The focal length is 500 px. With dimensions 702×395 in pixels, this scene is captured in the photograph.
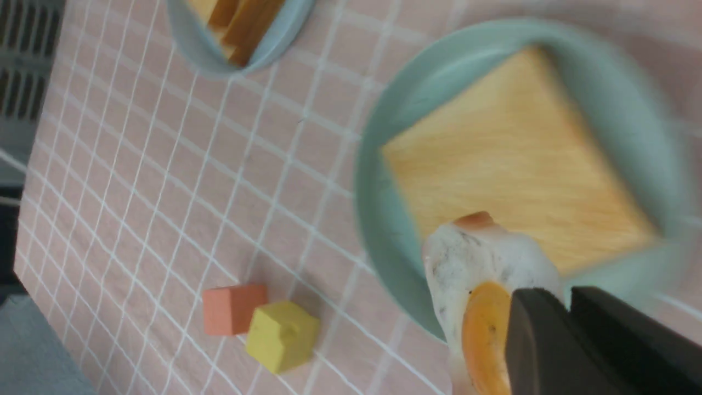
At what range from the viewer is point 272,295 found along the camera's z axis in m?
0.401

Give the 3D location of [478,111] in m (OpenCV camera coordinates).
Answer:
(0.067, -0.055, 0.286)

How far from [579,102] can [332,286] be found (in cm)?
20.5

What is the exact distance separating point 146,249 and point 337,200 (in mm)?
251

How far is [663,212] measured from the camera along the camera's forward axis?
23.7 cm

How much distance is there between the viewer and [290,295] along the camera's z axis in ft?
1.280

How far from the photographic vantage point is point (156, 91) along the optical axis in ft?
1.681

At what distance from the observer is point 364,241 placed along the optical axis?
327 mm

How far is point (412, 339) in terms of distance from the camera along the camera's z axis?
32.4 centimetres

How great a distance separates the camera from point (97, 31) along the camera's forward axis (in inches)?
23.23

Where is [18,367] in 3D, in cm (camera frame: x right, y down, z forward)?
(-122.0, 57.5, 176.9)

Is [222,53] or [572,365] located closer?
[572,365]

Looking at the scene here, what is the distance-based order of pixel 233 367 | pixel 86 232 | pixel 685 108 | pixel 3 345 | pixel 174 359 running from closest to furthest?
pixel 685 108
pixel 233 367
pixel 174 359
pixel 86 232
pixel 3 345

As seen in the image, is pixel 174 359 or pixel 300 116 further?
pixel 174 359

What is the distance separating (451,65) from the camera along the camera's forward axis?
12.26 inches

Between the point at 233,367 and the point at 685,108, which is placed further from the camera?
the point at 233,367

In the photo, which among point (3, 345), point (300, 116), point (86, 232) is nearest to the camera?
point (300, 116)

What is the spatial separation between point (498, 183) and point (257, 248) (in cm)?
21.9

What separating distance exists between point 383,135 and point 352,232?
2.91 inches

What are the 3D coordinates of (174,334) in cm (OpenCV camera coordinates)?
(-17.9, 12.3, 47.6)

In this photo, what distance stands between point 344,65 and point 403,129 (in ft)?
0.256

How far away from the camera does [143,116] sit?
0.524 metres

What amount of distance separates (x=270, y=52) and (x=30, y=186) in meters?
0.483
